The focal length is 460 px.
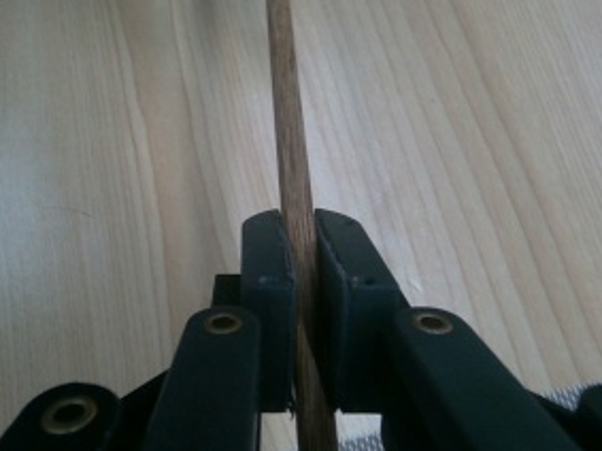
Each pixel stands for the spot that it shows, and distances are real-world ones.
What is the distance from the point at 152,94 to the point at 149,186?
3.9cm

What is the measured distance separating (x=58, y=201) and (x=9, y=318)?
43mm

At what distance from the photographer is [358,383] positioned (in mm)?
80

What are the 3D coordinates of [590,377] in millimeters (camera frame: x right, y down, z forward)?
(100, 53, 170)

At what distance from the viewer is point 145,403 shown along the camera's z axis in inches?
2.47

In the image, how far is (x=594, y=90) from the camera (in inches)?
8.12

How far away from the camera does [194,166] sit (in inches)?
6.74

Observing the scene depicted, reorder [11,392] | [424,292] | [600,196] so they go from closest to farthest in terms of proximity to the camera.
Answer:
[11,392] → [424,292] → [600,196]

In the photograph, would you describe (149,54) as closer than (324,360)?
No

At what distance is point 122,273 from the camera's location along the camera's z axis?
156 mm

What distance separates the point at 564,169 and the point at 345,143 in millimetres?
88

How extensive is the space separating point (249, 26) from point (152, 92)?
0.05m

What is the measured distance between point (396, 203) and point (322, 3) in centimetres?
9.5

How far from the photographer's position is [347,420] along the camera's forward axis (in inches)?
5.95

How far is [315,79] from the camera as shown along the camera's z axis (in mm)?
189

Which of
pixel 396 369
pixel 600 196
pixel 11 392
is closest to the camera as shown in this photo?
pixel 396 369

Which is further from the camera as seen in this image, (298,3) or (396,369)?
(298,3)

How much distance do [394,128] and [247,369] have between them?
146 millimetres

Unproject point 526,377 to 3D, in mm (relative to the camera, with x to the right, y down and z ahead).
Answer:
(77, 52, 166)

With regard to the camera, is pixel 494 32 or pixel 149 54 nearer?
pixel 149 54

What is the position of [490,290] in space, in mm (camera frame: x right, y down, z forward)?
(68, 23, 174)

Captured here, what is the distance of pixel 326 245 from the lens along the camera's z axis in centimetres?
9.0

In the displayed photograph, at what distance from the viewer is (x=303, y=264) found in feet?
0.30
